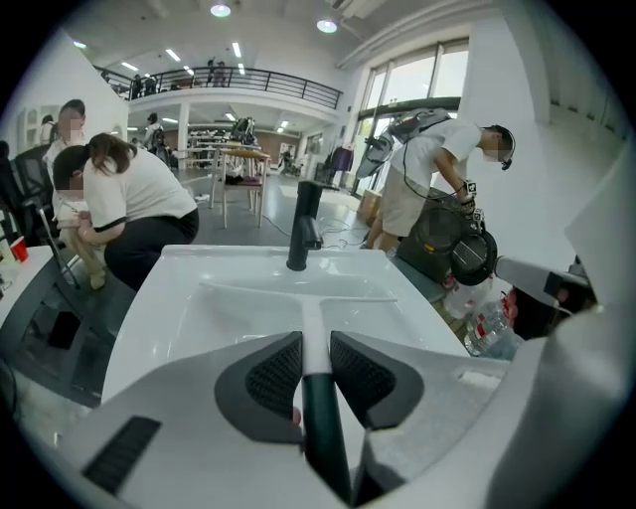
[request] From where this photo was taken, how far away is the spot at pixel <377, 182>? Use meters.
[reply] about 3.311m
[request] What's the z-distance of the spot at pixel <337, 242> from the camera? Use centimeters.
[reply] about 155.7cm
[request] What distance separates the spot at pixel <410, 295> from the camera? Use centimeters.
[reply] about 33.3cm
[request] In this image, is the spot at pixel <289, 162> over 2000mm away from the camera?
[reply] yes
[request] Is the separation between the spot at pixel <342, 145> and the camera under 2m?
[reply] no
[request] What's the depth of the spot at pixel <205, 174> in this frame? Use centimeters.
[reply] about 303.3cm
